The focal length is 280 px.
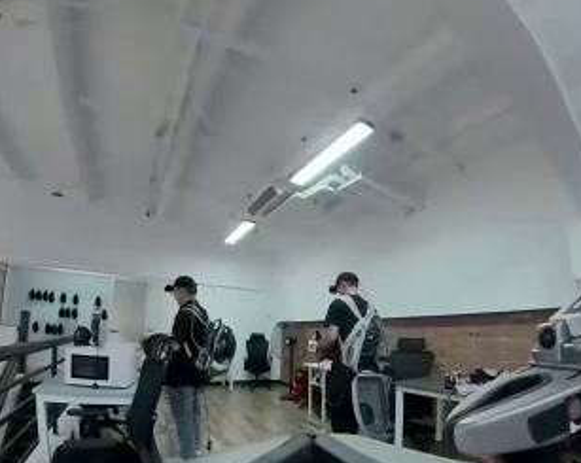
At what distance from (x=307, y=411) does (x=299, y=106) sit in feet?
13.017

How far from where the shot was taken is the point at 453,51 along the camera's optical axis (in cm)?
193.7

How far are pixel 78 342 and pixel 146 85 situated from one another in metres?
2.707

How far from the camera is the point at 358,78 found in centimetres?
250.8

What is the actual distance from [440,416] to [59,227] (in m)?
7.019

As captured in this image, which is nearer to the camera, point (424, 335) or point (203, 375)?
point (203, 375)

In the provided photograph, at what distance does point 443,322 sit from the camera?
9.276 ft

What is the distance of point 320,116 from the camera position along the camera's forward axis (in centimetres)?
299.9

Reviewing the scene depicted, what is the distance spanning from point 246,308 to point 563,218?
17.911 feet

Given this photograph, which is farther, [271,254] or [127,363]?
[271,254]

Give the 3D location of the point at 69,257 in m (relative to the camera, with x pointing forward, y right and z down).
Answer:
(4.924, -4.372, 0.337)

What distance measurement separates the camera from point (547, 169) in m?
2.145

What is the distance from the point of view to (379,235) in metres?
3.878

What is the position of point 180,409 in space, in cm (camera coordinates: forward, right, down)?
(190.0, -89.8, 136.8)

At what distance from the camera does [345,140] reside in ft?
8.200

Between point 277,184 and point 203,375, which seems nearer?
point 203,375

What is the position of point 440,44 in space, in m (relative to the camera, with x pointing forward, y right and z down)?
(1.900, 1.080, -1.463)

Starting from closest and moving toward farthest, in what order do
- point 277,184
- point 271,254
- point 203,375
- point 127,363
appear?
point 127,363 < point 203,375 < point 277,184 < point 271,254

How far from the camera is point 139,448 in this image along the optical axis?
106.7cm

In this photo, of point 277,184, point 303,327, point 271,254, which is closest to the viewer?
point 277,184

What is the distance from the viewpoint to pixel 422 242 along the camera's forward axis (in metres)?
3.256

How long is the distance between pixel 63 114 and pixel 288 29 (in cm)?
262.3

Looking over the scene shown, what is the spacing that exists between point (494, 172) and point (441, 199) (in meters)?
0.673
